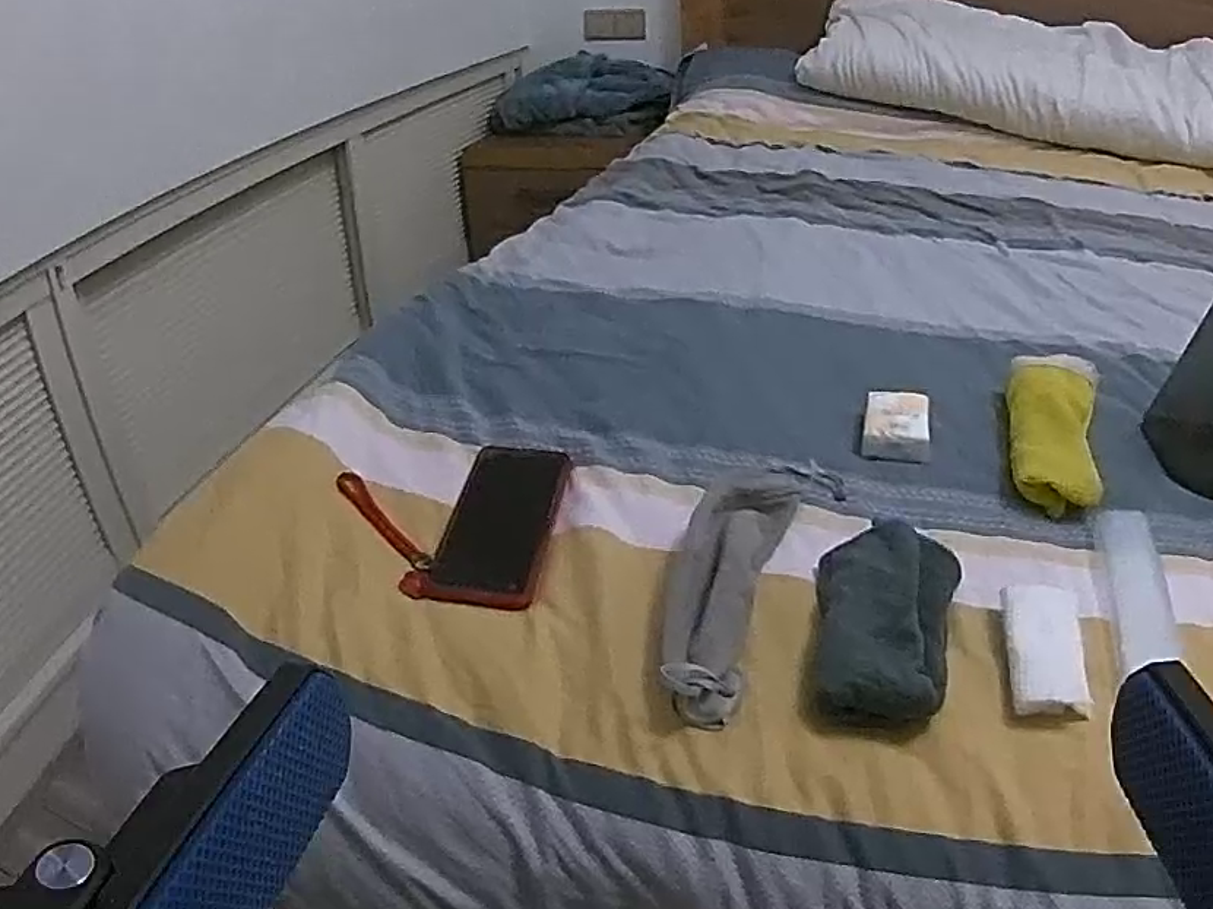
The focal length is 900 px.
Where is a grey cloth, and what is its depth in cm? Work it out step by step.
Pixel: (738, 520)
Edge pixels: (666, 574), (751, 601)
Size in pixels = √((751 - 666)² + (601 - 574)²) = 89 px
Physical size ≈ 4.8 cm
Distance from the camera = focal length × physical size / size in pixels = 900 × 4.8 / 89 = 48.5 cm
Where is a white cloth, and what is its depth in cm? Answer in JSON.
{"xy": [1039, 613], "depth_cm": 48.0}
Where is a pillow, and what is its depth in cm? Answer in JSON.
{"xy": [1202, 104], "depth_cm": 153.9}
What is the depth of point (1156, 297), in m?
1.00
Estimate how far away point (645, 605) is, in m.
0.49
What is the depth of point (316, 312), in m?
1.58
